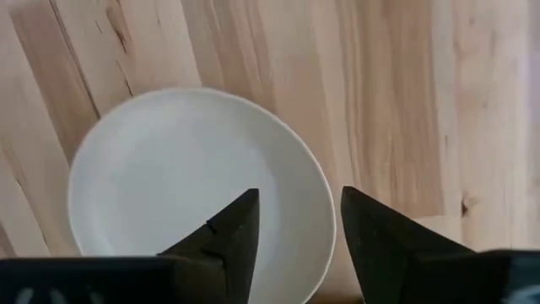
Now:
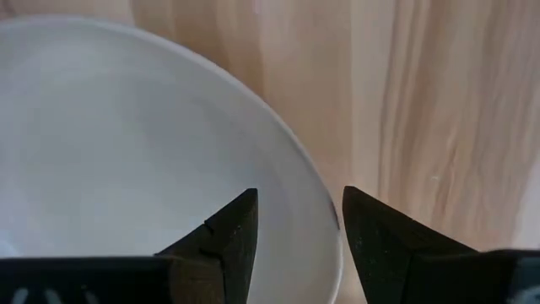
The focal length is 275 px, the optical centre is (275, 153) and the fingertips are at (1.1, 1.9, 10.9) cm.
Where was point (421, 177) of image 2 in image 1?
[378, 163]
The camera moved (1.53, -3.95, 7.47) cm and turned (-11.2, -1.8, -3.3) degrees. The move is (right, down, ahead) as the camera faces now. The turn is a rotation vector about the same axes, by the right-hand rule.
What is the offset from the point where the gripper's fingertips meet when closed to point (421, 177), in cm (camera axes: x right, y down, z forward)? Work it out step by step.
In image 1: (378, 163)
Lens distortion: small
Without the rotation = (378, 163) rotated by (11.2, 1.8, 3.3) degrees = (390, 115)
Parallax in y = 115 - 177 = -62 px
Pixels from centre = 115 - 153 = -38 px
Depth = (focal length * move down - pixels from centre * move ahead) / parallax = (275 * (-3.95) - (-38) * 7.47) / (-62) = (-1086.25 - (-283.86)) / (-62) = -802.39 / (-62) = 12.9 cm
Right of the camera = (x - centre x) * depth / focal length = (421 - 275) * 12.9 / 275 = 6.8 cm
Down from the camera = (y - centre y) * depth / focal length = (177 - 153) * 12.9 / 275 = 1.1 cm
Offset = (right, down, depth) - fingertips = (6.8, 1.1, 12.9) - (1.1, 1.9, 10.9) = (5.7, -0.8, 2.0) cm
Would the fingertips close on that exact spot? no
